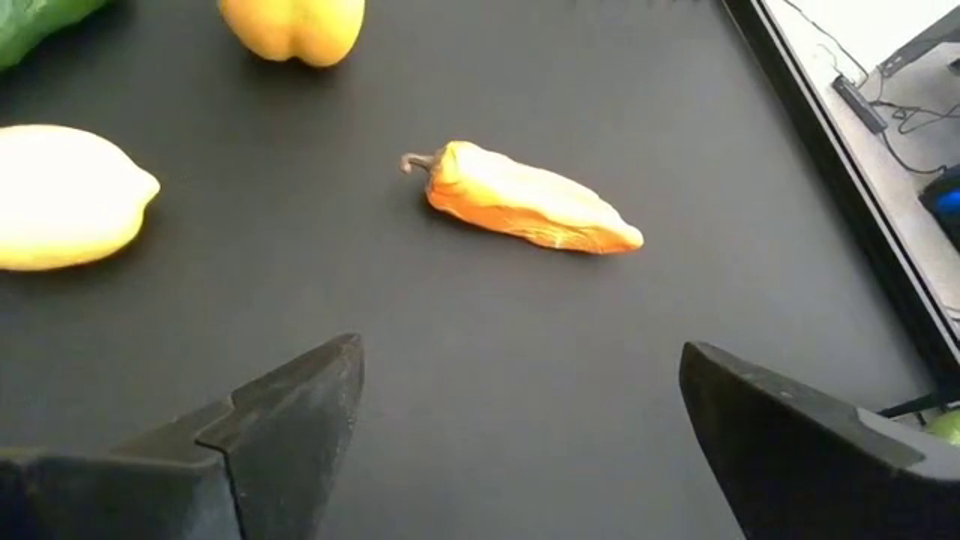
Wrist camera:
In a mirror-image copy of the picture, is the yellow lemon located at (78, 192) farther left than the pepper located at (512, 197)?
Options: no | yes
no
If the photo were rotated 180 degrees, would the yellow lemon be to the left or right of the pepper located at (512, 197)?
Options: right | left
right
